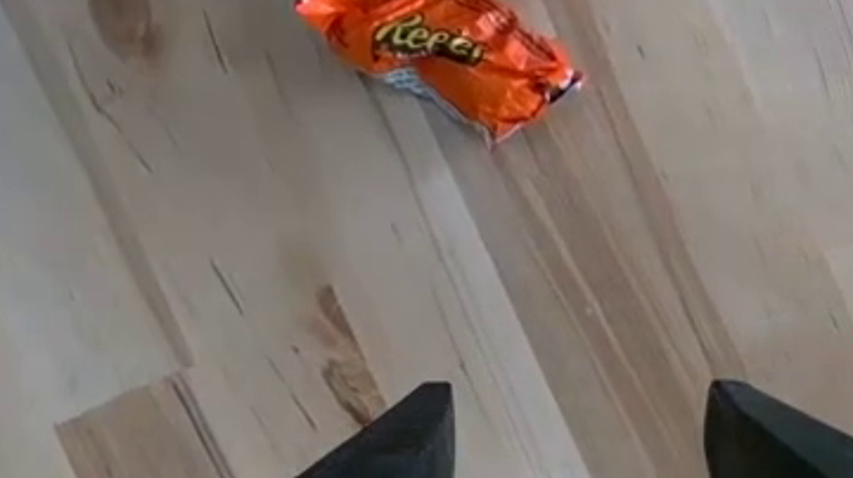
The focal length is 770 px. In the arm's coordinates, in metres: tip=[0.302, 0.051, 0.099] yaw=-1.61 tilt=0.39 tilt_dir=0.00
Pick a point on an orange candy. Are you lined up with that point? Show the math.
Orange candy: pixel (413, 24)
Where the gripper would land: (565, 357)
Error right in the picture ≈ -0.040 m
Error up in the picture ≈ 0.088 m
Picture right, in the arm's axes = (cos(yaw), sin(yaw)) = (cos(-1.61), sin(-1.61)) = (-0.039, -0.999)
Picture up, in the arm's axes = (-sin(yaw), cos(yaw)) = (0.999, -0.039)
Move = error right × picture right + error up × picture up = -0.040 × (-0.039, -0.999) + 0.088 × (0.999, -0.039) = (0.089, 0.037) m
New position = tip + move = (0.302, 0.051) + (0.089, 0.037) = (0.391, 0.088) m
Length of the move = √(0.089² + 0.037²) = 0.096 m
Lined up (within 0.02 m)? 0.096 ≥ 0.02, so no
